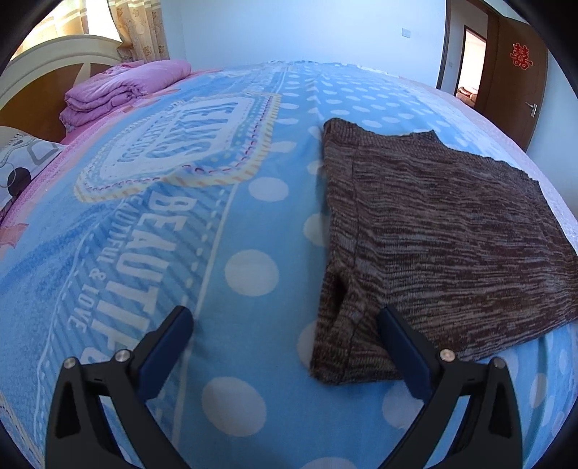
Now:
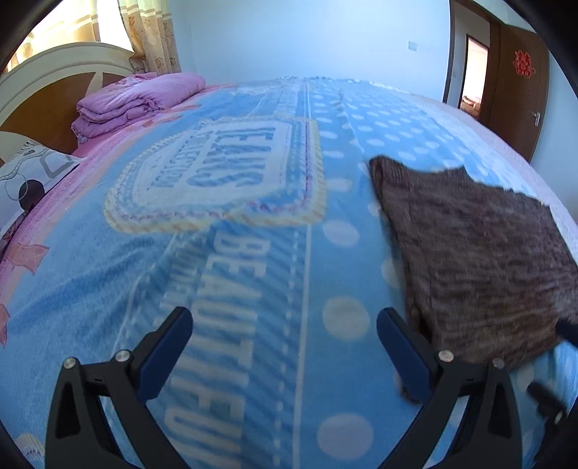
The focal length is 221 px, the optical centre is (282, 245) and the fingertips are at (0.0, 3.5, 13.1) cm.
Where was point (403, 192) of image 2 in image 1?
[349, 150]
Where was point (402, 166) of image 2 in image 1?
[356, 127]
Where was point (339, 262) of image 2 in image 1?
[257, 217]
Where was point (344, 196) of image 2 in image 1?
[284, 156]
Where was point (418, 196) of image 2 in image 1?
[365, 153]
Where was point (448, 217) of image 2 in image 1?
[403, 174]
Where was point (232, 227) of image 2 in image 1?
[166, 188]
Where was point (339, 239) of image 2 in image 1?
[264, 195]
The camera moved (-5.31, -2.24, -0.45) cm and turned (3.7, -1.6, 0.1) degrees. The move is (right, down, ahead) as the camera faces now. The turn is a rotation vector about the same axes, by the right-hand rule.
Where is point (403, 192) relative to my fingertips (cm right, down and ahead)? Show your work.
Same point in image 1: (349, 150)
Lens distortion: too large to triangulate
Depth by eye ≈ 19.7 cm
Right of the camera ≈ 12.4 cm
Down from the camera ≈ -5.4 cm
From the fingertips = (right, down, depth) − fingertips = (12.4, -5.4, 19.7) − (0.0, 3.5, 13.1) = (12.4, -8.9, 6.6) cm
Is that point where the fingertips would close? no
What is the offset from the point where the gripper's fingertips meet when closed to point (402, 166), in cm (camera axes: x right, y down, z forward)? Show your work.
Same point in image 1: (356, 127)
Lens distortion: too large to triangulate
Depth by eye ≈ 22.6 cm
Right of the camera ≈ 14.6 cm
Down from the camera ≈ -9.6 cm
From the fingertips = (right, down, depth) − fingertips = (14.6, -9.6, 22.6) − (0.0, 3.5, 13.1) = (14.6, -13.1, 9.5) cm
Is that point where the fingertips would close? no
